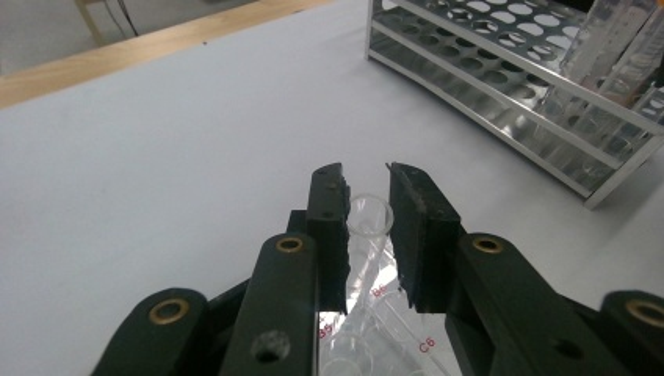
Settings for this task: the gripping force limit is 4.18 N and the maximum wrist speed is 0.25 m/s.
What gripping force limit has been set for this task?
4.18 N
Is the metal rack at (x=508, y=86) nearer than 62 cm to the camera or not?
Yes
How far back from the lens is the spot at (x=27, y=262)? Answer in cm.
20.7 cm
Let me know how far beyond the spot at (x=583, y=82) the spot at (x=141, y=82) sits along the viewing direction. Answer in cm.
11.6 cm
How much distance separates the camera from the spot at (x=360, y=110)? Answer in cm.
30.3 cm
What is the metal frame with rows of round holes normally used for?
Holding test tubes upright
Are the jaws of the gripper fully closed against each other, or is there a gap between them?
The jaws are partly open, with a gap between them.
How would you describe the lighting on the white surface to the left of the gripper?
The white surface is lit softly and fairly evenly, with a slightly dim, greyish appearance.
